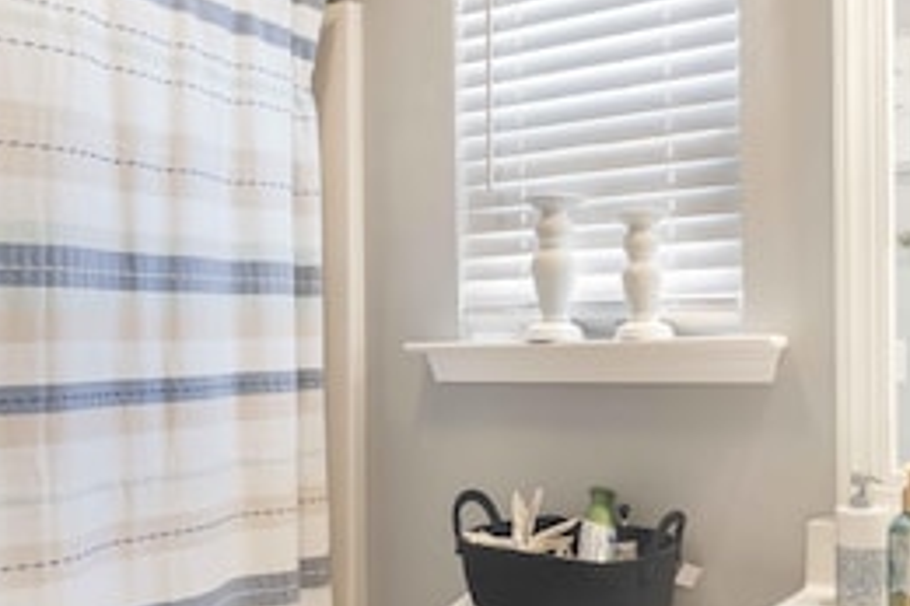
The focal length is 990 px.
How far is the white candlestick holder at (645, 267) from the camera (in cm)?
156.1
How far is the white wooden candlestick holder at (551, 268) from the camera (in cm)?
163.0
